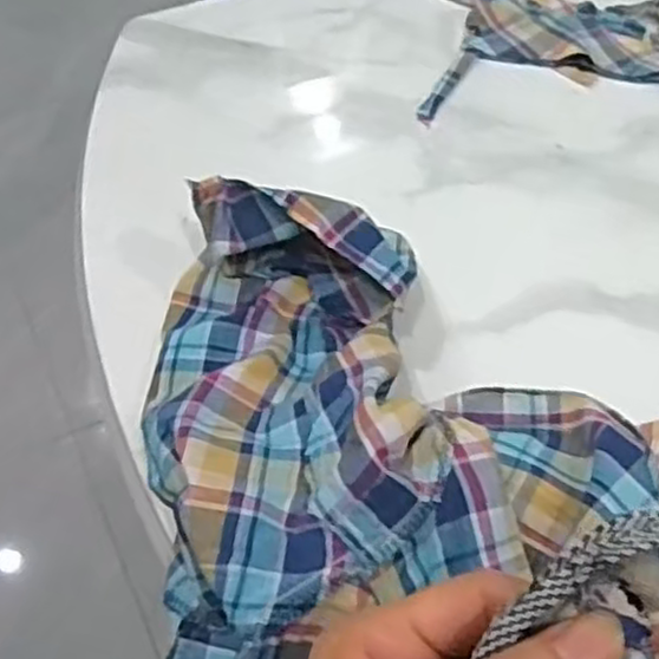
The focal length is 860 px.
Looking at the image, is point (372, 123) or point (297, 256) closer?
point (297, 256)

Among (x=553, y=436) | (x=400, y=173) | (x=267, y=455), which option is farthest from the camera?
(x=400, y=173)

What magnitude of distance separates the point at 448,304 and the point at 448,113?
0.185m

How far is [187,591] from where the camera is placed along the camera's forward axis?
16.19 inches

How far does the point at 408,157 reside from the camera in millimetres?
611

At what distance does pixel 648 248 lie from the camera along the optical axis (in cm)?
56.6

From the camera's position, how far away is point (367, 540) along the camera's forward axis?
36.8cm

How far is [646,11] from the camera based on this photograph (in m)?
0.710

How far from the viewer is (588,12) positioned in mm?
706

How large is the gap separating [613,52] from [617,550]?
1.892 ft

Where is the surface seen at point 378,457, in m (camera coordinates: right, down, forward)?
(0.021, 0.055, 0.363)

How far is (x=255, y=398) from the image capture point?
45.2cm

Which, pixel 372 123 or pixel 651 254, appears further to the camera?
pixel 372 123

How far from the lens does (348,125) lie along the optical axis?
62.4cm

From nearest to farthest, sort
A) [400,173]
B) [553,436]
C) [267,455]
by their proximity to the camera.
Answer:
[267,455] < [553,436] < [400,173]

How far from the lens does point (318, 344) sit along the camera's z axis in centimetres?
51.0

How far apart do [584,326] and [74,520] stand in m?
0.980

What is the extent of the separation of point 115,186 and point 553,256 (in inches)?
11.44

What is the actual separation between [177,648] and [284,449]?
0.350ft

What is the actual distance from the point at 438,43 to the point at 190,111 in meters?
0.211

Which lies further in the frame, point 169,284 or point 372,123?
point 372,123

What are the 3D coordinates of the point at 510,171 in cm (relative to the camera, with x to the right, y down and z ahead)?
(13.0, -11.3, 61.2)

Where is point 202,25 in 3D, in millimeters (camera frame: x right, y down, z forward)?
(-100, -241, 693)
